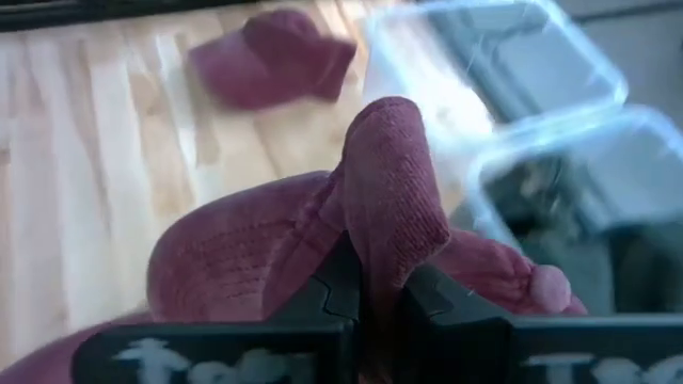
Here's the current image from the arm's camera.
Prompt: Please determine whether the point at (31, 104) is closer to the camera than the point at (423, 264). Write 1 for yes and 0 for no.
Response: 0

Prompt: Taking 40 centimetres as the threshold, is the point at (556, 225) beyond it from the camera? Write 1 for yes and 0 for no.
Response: 0

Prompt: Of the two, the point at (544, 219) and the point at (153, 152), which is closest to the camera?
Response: point at (544, 219)

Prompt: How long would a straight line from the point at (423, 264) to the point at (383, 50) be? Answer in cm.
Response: 31.1

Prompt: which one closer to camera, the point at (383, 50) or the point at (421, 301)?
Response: point at (421, 301)

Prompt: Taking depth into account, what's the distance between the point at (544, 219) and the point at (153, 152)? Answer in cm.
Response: 43.1

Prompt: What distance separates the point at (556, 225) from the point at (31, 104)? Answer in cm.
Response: 60.0

